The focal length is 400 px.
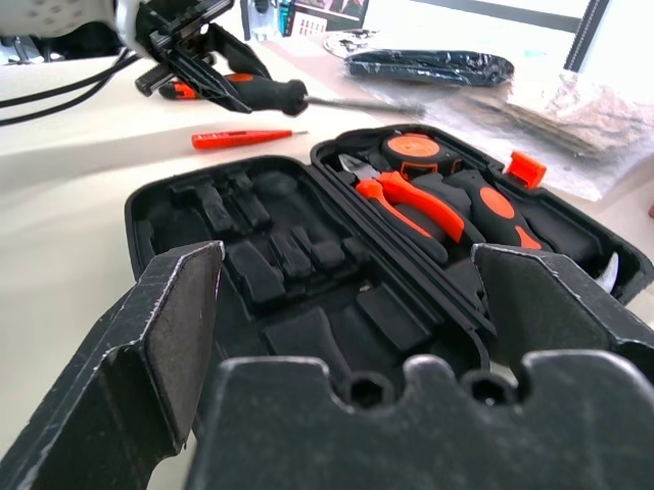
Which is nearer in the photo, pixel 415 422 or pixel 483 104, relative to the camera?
pixel 415 422

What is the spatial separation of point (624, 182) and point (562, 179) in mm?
64

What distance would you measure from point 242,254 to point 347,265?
2.62 inches

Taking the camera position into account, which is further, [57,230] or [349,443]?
[57,230]

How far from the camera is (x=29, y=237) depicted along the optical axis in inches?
11.57

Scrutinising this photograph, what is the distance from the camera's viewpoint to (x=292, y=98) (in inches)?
12.87

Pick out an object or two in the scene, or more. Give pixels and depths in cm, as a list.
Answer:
- pliers (433, 207): 29.2 cm
- small orange screwdriver (241, 136): 40.9 cm

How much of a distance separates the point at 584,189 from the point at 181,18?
372 mm

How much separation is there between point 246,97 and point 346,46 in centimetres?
44.5

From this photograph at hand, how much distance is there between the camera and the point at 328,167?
0.323m

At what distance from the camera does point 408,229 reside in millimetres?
268

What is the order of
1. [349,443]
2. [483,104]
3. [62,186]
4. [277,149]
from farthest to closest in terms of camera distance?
[483,104] → [277,149] → [62,186] → [349,443]

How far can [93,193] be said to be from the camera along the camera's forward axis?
0.338 metres

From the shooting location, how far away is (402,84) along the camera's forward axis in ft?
1.836

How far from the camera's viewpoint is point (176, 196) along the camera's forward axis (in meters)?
0.305

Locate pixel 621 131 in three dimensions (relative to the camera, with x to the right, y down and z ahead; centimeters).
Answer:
(30.7, -11.9, 40.9)

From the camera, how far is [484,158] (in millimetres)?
345

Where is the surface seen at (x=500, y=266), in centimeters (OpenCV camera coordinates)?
(3.9, 0.5, 8.9)
